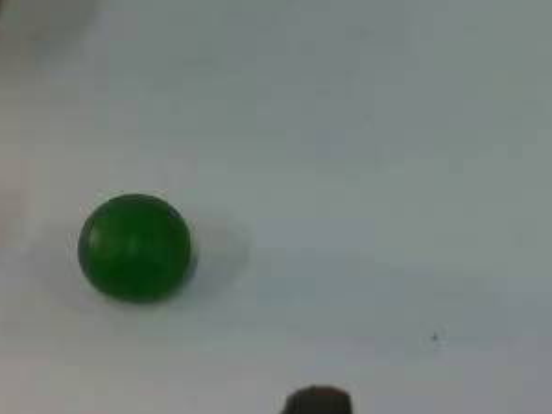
the green ball depth from viewpoint (centimetres): 44.4
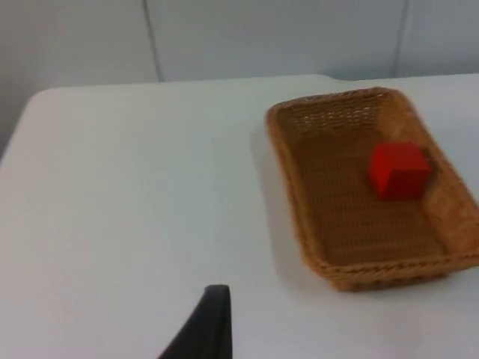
the basket depth from viewpoint (centimetres): 51.8
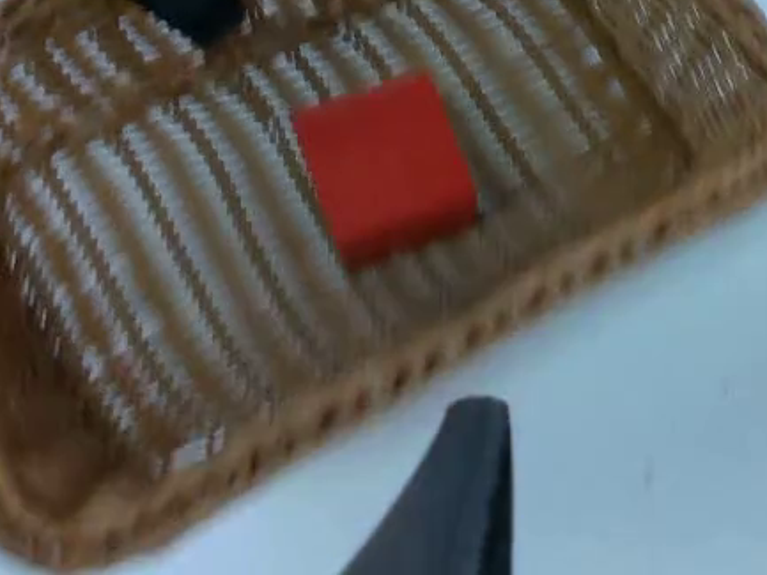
the basket depth from viewpoint (centimetres): 55.7
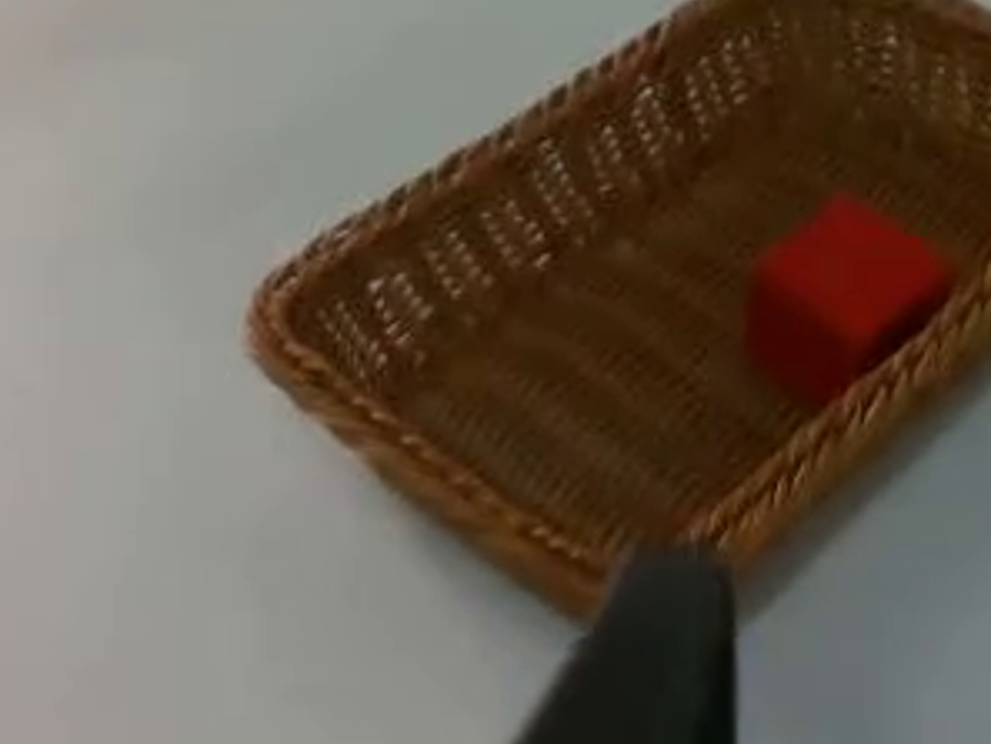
the basket depth from viewpoint (centimetres): 71.4
